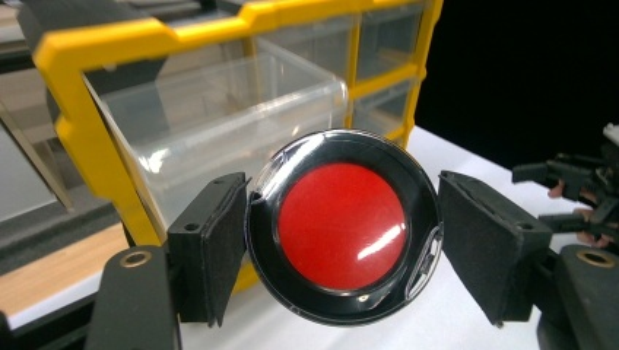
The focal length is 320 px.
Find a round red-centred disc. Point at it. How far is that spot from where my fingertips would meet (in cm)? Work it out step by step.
Where the fingertips would meet: at (336, 196), depth: about 11.4 cm
Round red-centred disc: at (340, 222), depth: about 8.4 cm
Ahead = object depth - fingertip depth = 8.4 - 11.4 = -3.0 cm
Right of the fingertips: about -0.1 cm
Down from the fingertips: about 0.5 cm
Straight-line distance = sqrt(ahead^2 + right^2 + down^2) = sqrt((-3.0)^2 + (-0.1)^2 + 0.5^2) = 3.0 cm
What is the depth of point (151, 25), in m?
0.20
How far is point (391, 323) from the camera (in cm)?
36.8
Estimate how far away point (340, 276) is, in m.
0.08
